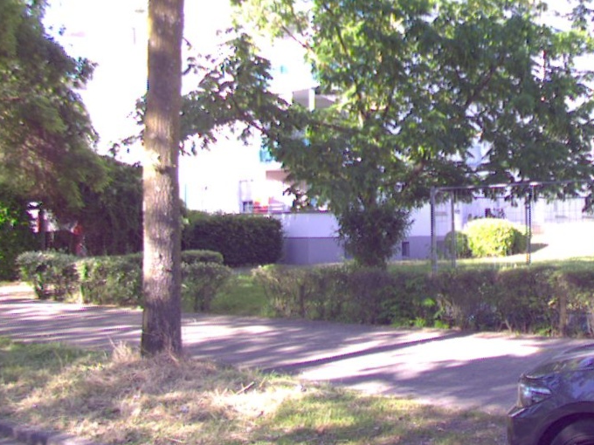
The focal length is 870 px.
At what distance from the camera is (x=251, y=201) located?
35.4 meters

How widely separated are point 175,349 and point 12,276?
18173 millimetres

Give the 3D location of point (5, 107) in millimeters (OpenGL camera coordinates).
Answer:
(-7529, 2922, -24113)

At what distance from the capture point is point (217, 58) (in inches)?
592

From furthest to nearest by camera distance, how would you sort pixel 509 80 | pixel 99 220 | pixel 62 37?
pixel 99 220 → pixel 62 37 → pixel 509 80

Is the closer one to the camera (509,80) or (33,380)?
(33,380)

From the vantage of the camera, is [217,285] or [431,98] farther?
[431,98]

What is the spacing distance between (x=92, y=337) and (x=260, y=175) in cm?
2124

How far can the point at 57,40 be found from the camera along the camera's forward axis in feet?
70.2

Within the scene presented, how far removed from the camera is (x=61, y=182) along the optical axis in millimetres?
24975

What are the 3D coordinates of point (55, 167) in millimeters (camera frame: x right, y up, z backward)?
(-6574, 1462, -25226)

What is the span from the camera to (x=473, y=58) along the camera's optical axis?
1381cm

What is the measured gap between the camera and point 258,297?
736 inches

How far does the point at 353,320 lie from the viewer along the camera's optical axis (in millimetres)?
13874

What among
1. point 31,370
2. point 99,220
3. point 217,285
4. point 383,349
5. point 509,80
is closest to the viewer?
point 31,370

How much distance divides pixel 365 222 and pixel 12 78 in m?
12.7

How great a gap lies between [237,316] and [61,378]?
279 inches

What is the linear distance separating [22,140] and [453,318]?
14990 millimetres

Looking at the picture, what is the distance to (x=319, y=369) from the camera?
9.58 m

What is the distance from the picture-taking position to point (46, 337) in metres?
14.0

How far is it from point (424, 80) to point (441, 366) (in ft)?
29.1

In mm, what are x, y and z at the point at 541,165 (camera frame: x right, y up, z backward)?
(4770, 1086, -16542)

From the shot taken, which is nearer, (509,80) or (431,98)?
(509,80)
